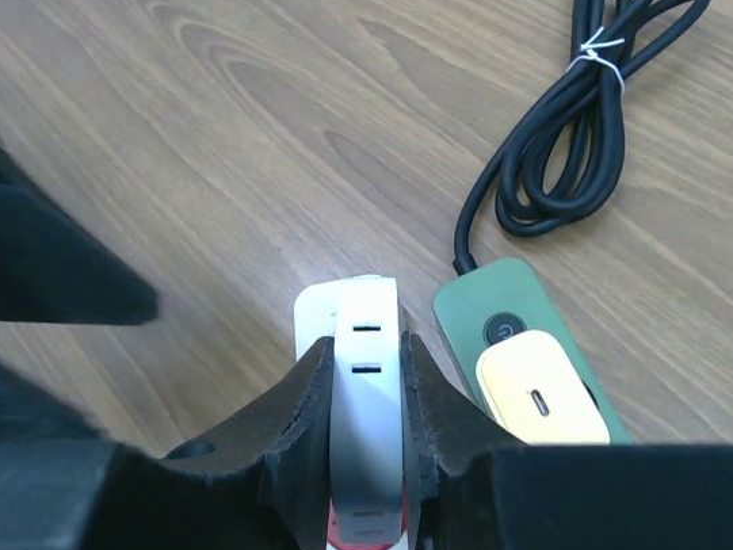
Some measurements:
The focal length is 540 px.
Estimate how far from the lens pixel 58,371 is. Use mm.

284 millimetres

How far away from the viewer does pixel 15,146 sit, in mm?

360 millimetres

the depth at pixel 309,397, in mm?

102 millimetres

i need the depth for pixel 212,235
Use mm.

297 millimetres

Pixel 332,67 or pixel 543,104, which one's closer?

pixel 543,104

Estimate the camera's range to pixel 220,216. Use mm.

301 millimetres

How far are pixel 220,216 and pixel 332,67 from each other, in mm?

115 millimetres

